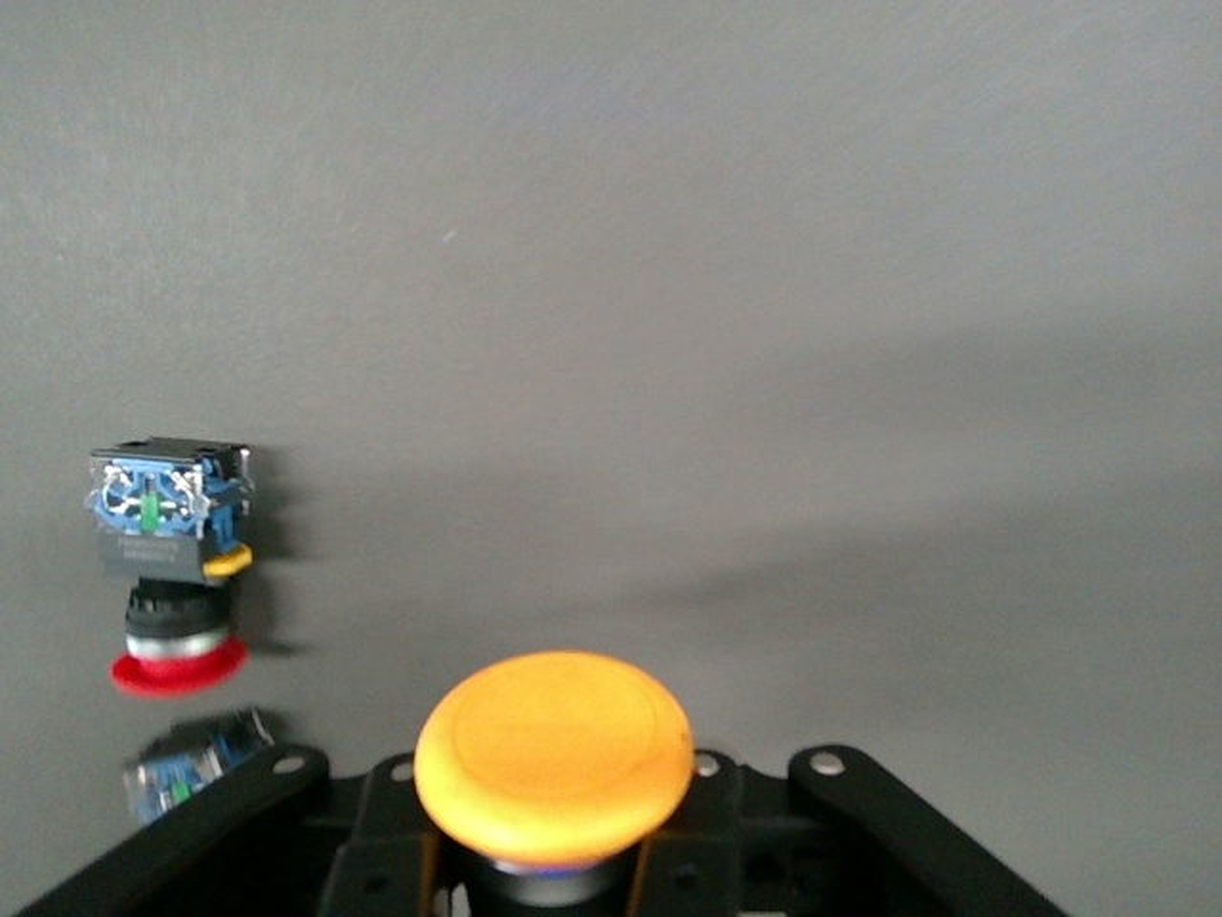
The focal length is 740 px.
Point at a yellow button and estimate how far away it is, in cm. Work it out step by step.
Position in the image: (554, 759)
Edges: (415, 759), (692, 759)
Apparent size = 692 - 415 = 277 px
Physical size ≈ 4.0 cm
Depth = focal length · physical size / apparent size = 740 · 4.0 / 277 = 10.7 cm
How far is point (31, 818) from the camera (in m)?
0.289
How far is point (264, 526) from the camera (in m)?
0.256
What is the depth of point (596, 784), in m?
0.099
